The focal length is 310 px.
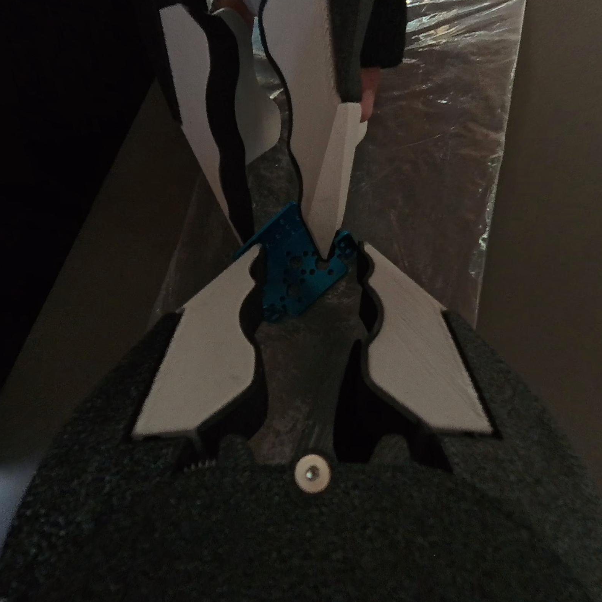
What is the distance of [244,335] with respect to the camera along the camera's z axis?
0.09 meters

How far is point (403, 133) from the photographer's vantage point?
0.509ft

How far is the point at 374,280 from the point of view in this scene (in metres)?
0.10

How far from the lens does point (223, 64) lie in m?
0.12

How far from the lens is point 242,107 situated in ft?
0.46

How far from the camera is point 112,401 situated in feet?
0.23

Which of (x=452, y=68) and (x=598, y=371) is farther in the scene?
(x=452, y=68)

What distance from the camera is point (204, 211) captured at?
199 mm

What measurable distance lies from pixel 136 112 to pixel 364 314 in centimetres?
26.5

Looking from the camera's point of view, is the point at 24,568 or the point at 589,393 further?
the point at 589,393

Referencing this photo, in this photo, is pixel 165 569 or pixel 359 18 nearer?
pixel 165 569

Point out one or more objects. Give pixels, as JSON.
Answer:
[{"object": "clear bag", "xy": [426, 148]}]

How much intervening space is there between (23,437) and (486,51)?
0.36 meters

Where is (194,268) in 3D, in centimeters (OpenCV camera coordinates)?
(-6.6, -2.2, 19.3)

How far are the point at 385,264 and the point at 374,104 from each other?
0.368 feet

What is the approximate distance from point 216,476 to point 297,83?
0.372 ft

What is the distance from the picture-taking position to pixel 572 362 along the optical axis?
11.3cm

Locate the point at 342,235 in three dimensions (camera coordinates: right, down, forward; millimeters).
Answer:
(20, -32, 144)
